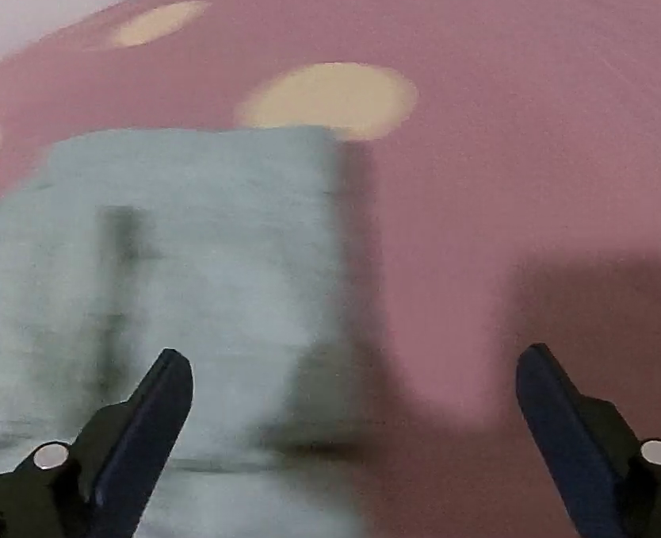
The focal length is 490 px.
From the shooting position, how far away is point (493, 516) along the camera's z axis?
0.500 ft

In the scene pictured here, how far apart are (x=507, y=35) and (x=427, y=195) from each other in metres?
0.20

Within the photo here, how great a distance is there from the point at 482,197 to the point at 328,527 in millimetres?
175

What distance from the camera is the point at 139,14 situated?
49.6 cm

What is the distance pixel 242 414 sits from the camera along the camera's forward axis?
16.7cm

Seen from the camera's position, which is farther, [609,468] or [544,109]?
[544,109]

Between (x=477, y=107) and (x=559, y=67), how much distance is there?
8.8 cm

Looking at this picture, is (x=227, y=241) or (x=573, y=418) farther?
(x=227, y=241)

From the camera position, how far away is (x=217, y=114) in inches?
12.91

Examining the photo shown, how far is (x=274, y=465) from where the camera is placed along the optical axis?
16.0 centimetres

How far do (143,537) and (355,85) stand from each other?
0.30 m

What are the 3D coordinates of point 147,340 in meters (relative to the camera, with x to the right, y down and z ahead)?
(-0.075, 0.030, 0.188)

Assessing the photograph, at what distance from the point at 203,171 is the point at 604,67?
29.4cm

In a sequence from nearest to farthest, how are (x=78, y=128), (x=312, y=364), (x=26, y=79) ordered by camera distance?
(x=312, y=364), (x=78, y=128), (x=26, y=79)

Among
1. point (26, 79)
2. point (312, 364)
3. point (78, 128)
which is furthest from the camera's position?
point (26, 79)

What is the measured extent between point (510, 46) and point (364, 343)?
26.9 cm

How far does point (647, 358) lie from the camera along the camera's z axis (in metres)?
0.17

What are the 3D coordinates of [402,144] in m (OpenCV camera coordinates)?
(0.042, -0.073, 0.277)

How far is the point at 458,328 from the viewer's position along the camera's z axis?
20.2cm

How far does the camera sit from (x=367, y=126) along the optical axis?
0.29 m

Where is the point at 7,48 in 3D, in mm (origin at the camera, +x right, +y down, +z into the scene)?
(-531, -341, 598)

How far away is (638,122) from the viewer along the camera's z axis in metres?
0.26
